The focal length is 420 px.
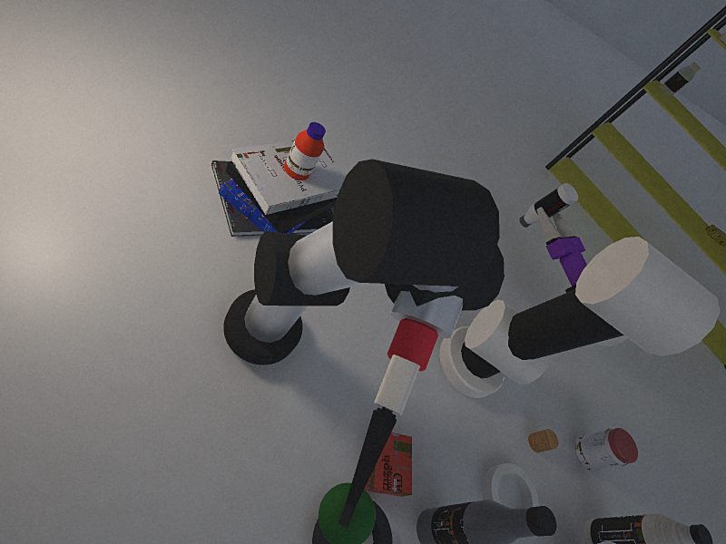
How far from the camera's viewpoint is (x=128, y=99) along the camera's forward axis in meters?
0.818

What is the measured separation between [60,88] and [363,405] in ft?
2.566

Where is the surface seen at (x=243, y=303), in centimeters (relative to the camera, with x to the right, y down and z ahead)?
(-19.0, 5.0, 67.1)

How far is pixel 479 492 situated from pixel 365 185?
2.110 feet

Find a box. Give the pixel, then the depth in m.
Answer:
(393, 468), 0.651 m

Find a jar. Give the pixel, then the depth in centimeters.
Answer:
(605,449), 82.2 centimeters

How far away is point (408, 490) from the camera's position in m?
0.645

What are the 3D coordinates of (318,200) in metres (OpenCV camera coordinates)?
(-0.087, -0.137, 0.813)

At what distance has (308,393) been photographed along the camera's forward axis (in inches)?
26.81

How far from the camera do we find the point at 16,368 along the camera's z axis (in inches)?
20.63

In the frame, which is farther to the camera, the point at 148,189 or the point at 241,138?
the point at 241,138

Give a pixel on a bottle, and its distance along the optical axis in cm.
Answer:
[483, 523], 53.9 cm

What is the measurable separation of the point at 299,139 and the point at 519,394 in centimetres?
67.9

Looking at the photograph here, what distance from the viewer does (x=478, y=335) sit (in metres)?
0.761

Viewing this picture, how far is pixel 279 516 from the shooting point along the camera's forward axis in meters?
0.573

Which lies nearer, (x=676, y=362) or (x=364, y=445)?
(x=364, y=445)

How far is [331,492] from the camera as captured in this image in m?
0.415

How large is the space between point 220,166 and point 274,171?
12.6cm

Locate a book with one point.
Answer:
[279,184]

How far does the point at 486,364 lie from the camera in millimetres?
782

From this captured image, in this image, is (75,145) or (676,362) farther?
(676,362)
